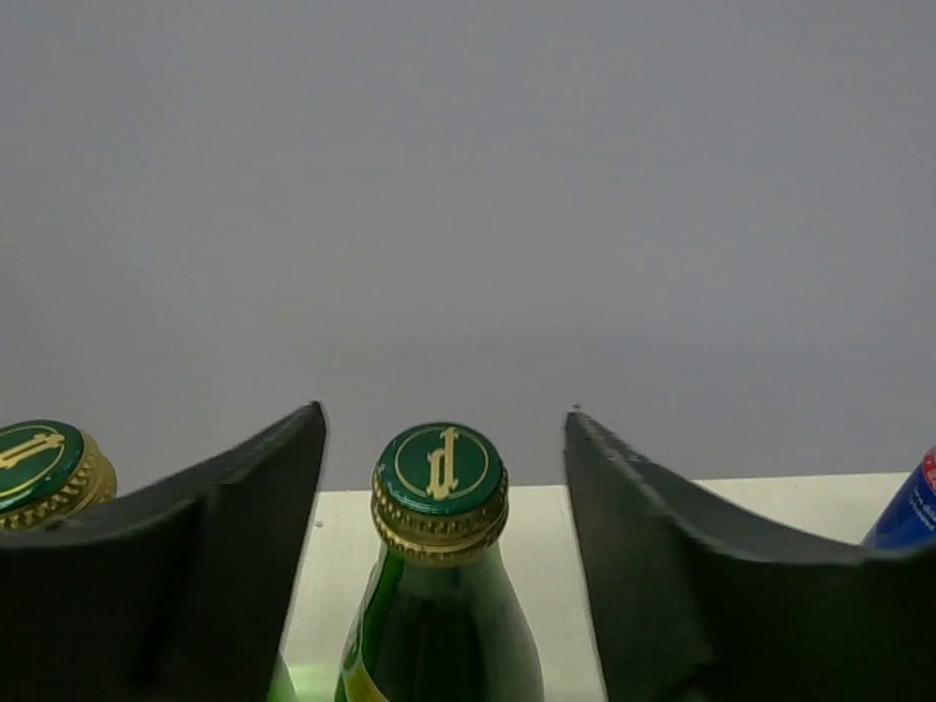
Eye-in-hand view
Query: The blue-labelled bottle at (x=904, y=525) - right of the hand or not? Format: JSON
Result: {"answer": true}
